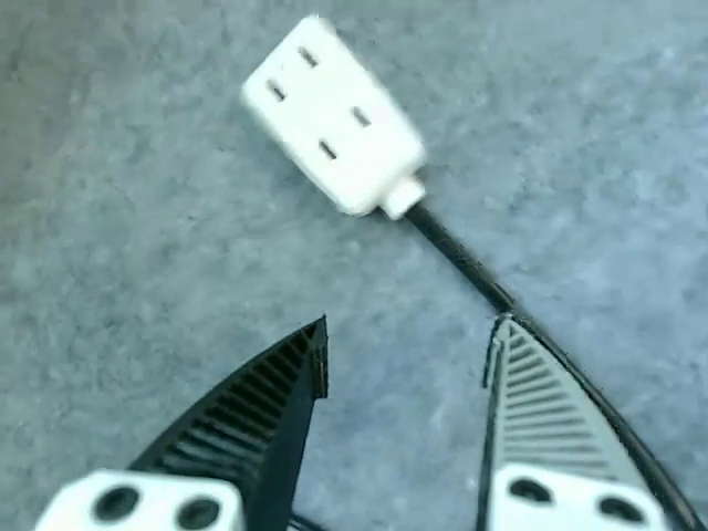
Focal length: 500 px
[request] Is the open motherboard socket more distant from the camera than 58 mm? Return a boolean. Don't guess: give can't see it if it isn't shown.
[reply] can't see it
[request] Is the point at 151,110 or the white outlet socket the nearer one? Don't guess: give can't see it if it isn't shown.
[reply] the white outlet socket
